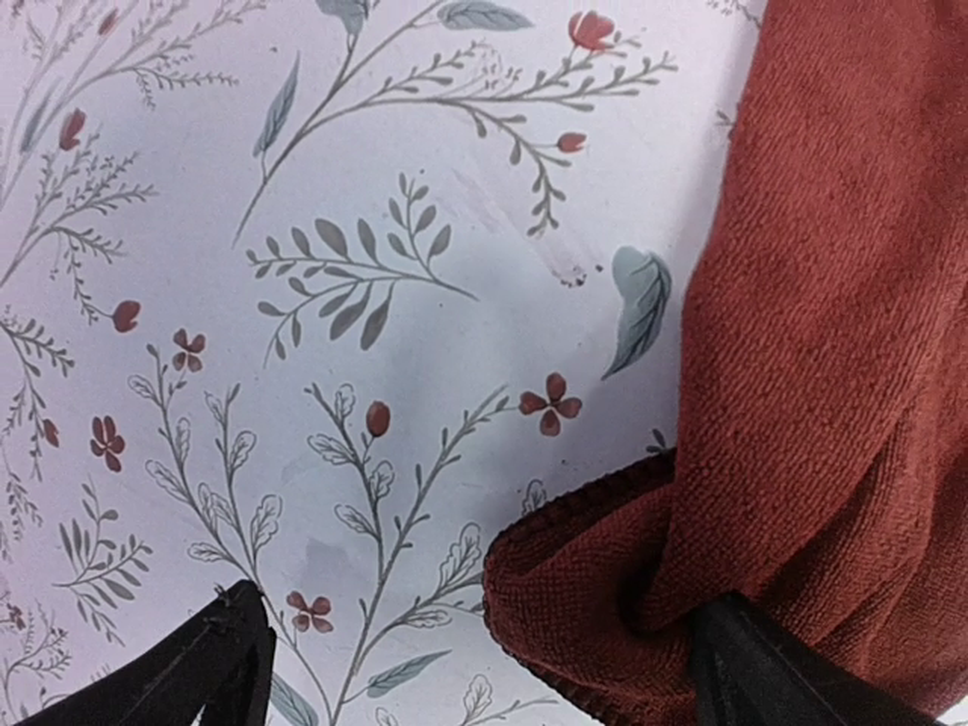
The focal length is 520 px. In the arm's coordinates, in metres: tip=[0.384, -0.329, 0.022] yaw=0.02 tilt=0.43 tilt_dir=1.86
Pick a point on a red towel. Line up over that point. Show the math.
Red towel: pixel (814, 495)
Going straight down, the gripper lands at: (481, 616)
Offset right in the image ≈ 0.065 m
Offset up in the image ≈ 0.026 m
Image right, in the arm's axes = (cos(yaw), sin(yaw)) = (cos(0.02), sin(0.02)) = (1.000, 0.020)
Image up, in the arm's axes = (-sin(yaw), cos(yaw)) = (-0.020, 1.000)
Move = offset right × image right + offset up × image up = 0.065 × (1.000, 0.020) + 0.026 × (-0.020, 1.000) = (0.064, 0.027) m
Goal = tip + move = (0.384, -0.329) + (0.064, 0.027) = (0.448, -0.302) m
Length of the move = √(0.064² + 0.027²) = 0.069 m
Lined up before the move (within 0.02 m)? 0.069 ≥ 0.02, so no
